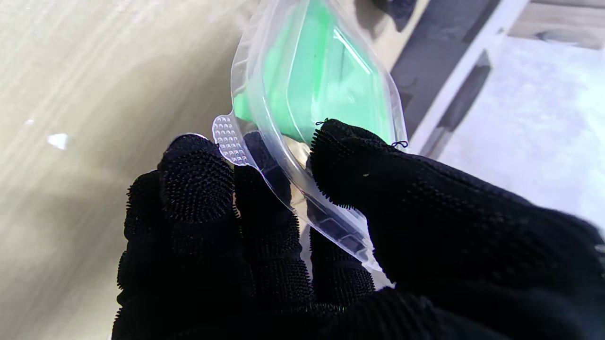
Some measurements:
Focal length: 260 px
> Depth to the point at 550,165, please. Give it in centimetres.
41.1 centimetres.
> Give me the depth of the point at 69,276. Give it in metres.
0.163 metres.
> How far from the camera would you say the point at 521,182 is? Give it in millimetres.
420 millimetres.
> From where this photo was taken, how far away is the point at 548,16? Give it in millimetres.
496 millimetres.
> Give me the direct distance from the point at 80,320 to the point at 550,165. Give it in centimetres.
62.5 centimetres.
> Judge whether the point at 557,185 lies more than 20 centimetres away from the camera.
Yes.
